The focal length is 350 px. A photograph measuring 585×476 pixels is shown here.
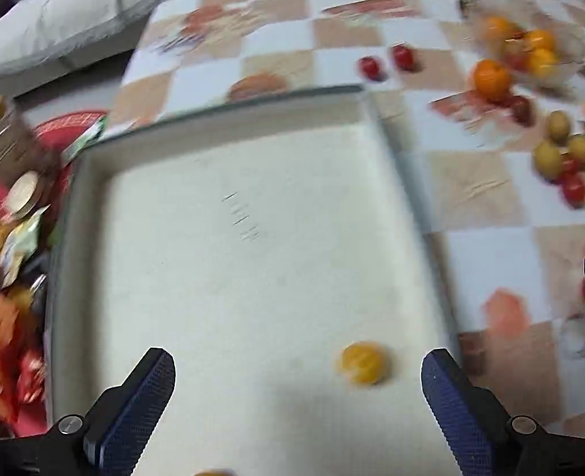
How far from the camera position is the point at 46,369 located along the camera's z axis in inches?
5.96

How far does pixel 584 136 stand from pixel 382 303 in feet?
0.710

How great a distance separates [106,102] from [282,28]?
109.9cm

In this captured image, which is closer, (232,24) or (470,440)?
(470,440)

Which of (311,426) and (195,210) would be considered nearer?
(311,426)

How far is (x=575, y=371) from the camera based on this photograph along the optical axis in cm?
15.2

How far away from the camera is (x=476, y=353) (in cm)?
16.9

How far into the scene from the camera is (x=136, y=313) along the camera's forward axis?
0.195 meters

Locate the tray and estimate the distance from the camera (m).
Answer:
(238, 231), 0.211 m

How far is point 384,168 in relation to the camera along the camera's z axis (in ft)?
0.709

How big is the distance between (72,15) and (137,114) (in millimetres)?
1029

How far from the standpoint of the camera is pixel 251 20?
326 mm

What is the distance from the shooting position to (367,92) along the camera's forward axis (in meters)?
0.215

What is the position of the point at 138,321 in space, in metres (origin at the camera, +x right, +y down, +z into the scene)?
(-0.093, 0.049, 0.192)

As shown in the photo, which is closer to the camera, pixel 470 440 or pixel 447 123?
pixel 470 440

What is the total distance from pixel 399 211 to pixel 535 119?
6.73 inches

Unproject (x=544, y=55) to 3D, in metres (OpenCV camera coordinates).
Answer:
(0.227, -0.171, 0.227)

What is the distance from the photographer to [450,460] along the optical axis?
143mm
